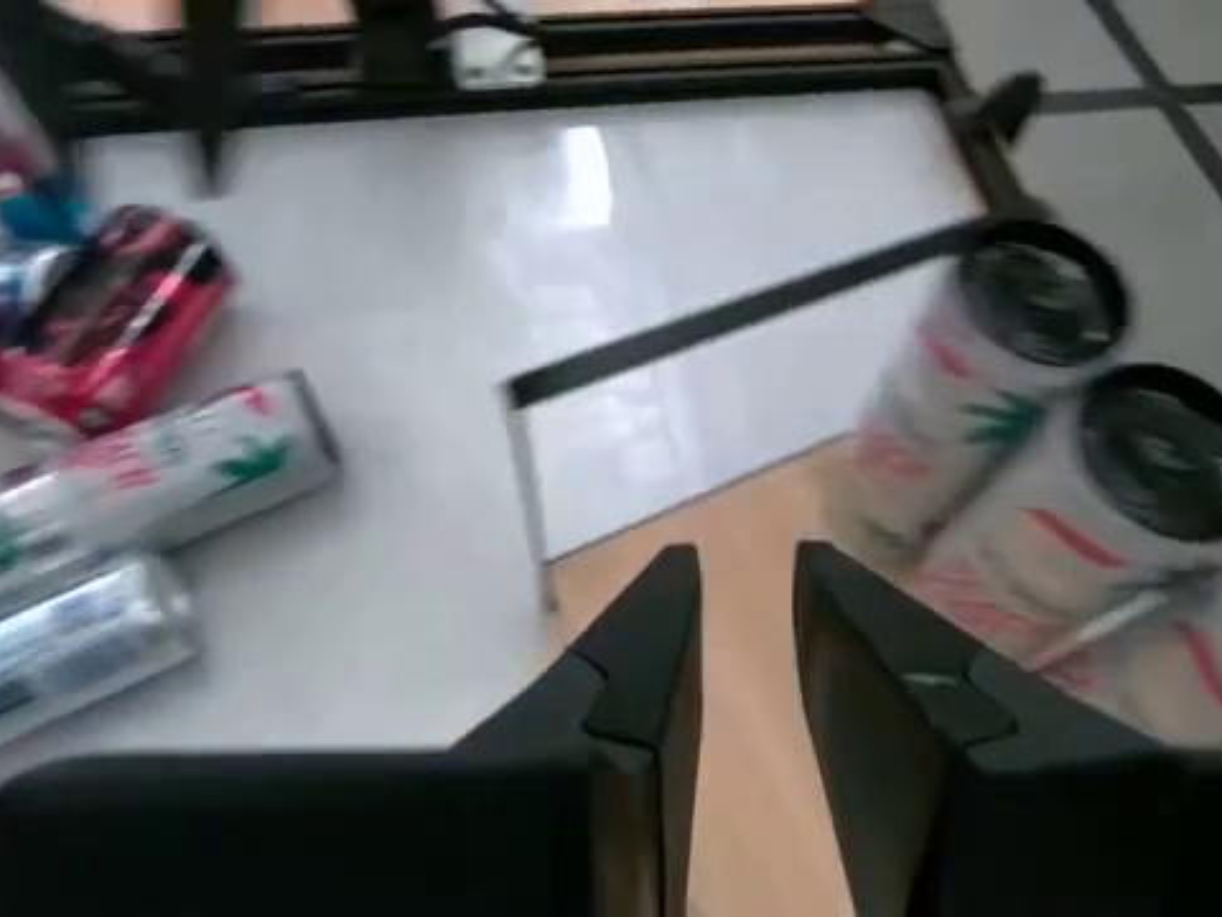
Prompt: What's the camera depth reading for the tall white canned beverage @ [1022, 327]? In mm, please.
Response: ~237 millimetres

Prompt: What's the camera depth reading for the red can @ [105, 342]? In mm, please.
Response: ~374 millimetres

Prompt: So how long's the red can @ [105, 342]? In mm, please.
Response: ~118 millimetres

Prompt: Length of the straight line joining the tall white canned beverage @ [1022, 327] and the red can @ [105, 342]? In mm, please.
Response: ~383 millimetres

